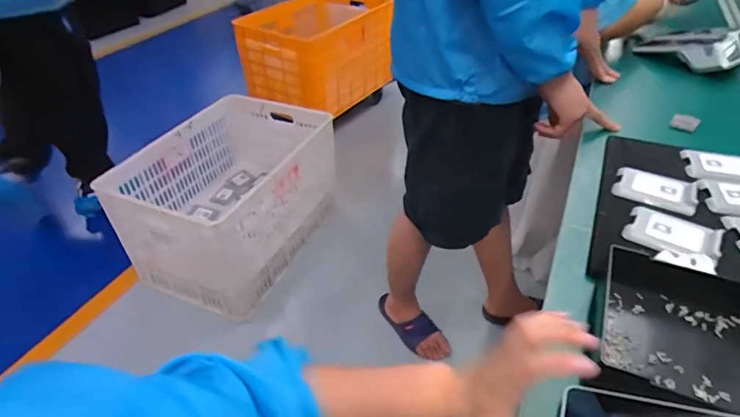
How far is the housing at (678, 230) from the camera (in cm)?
57.7
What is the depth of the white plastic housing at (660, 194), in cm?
65.3
